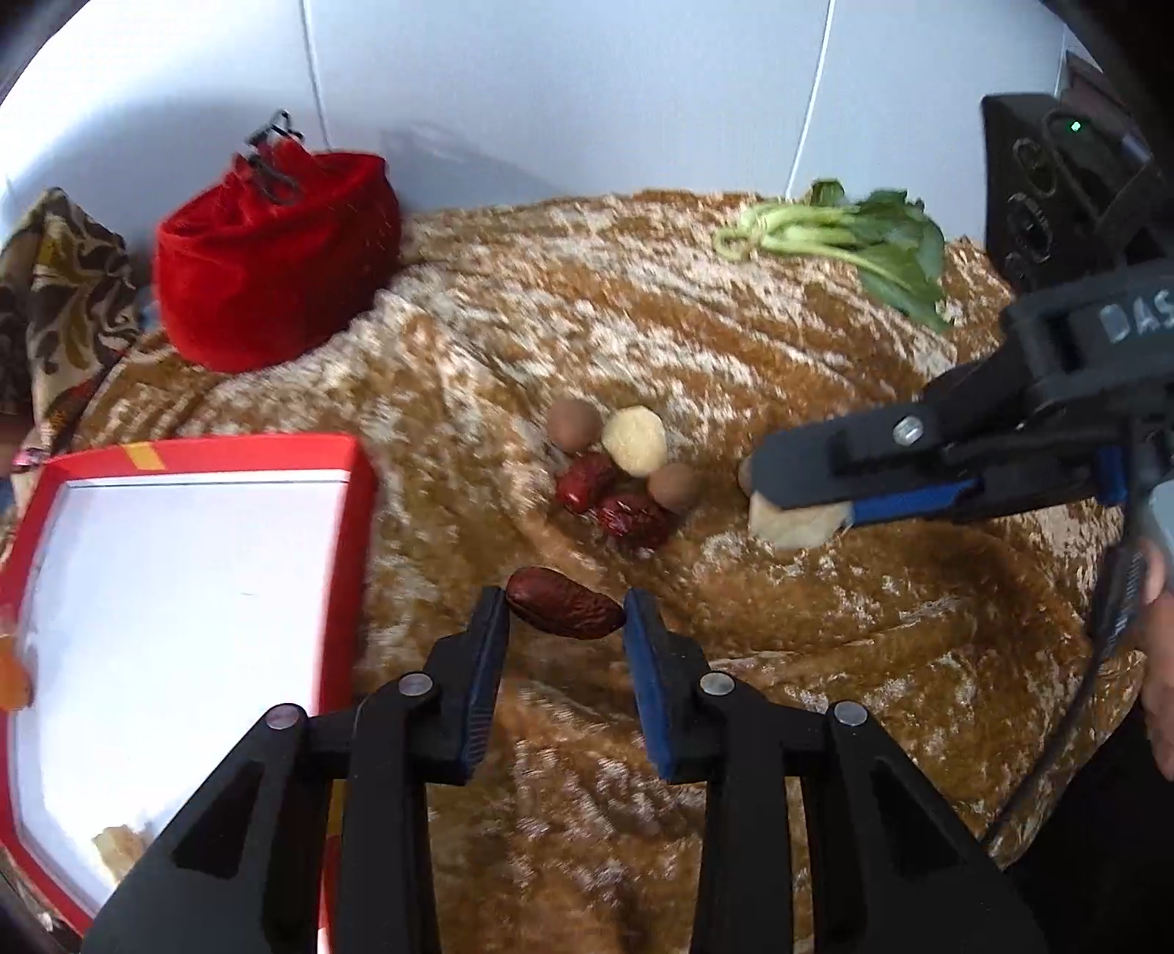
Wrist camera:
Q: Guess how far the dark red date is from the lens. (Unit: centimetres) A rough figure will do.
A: 11 cm.
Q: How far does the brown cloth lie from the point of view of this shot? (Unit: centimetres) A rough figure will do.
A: 13 cm.
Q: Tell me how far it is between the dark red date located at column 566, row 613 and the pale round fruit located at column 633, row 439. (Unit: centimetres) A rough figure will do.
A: 9 cm.
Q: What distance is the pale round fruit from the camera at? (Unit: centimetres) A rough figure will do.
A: 18 cm.
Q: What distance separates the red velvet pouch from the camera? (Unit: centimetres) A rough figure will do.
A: 17 cm.
